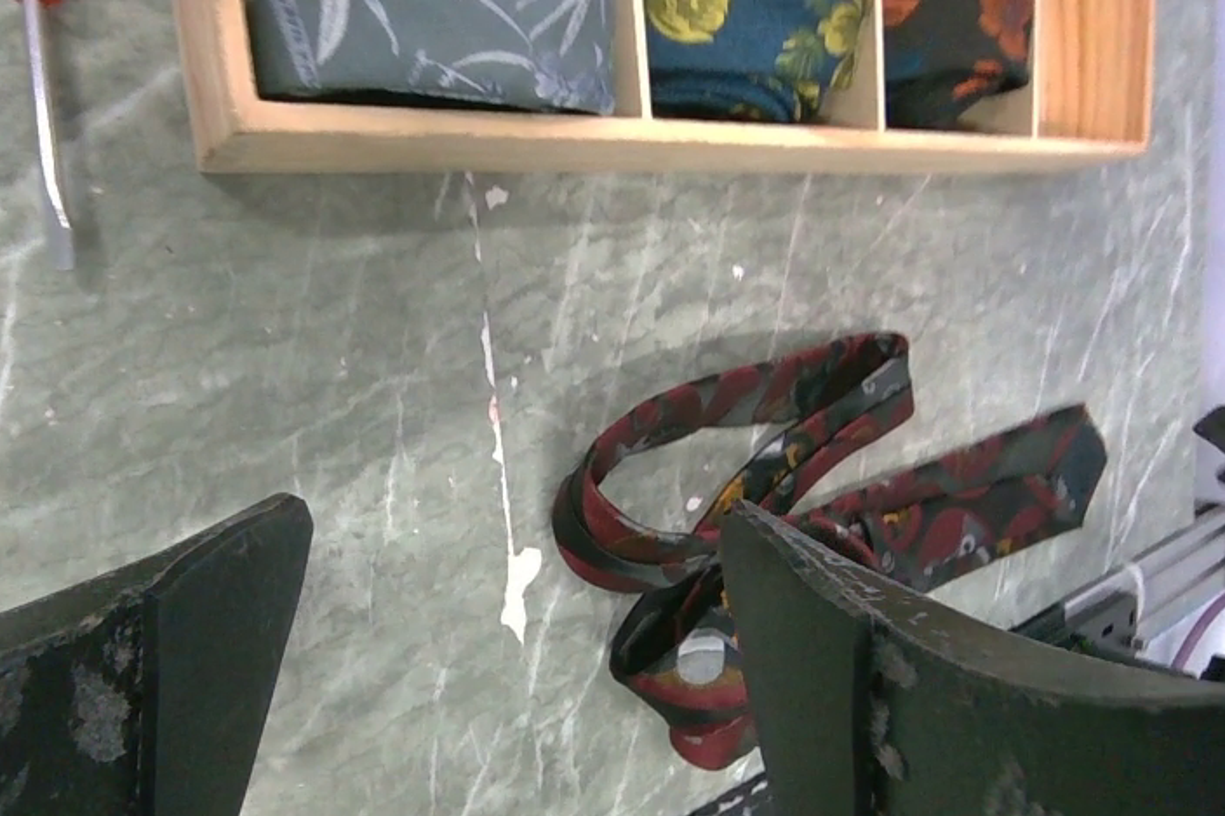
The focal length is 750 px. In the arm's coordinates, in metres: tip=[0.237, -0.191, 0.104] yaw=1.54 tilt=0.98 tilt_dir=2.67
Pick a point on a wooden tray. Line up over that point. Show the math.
Wooden tray: pixel (1072, 122)
Going straight down, the gripper lands at: (354, 466)
Gap right in the picture ≈ 0.383 m
Gap up in the picture ≈ 0.172 m
Picture right, in the arm's axes = (cos(yaw), sin(yaw)) = (cos(1.54), sin(1.54)) = (0.031, 1.000)
Picture up, in the arm's axes = (-sin(yaw), cos(yaw)) = (-1.000, 0.031)
Move = gap right × picture right + gap up × picture up = 0.383 × (0.031, 1.000) + 0.172 × (-1.000, 0.031) = (-0.160, 0.388) m
New position = tip + move = (0.237, -0.191) + (-0.160, 0.388) = (0.077, 0.197) m
Distance to move = √((-0.160)² + 0.388²) = 0.420 m
Lined up already (within 0.02 m)? 0.420 ≥ 0.02, so no
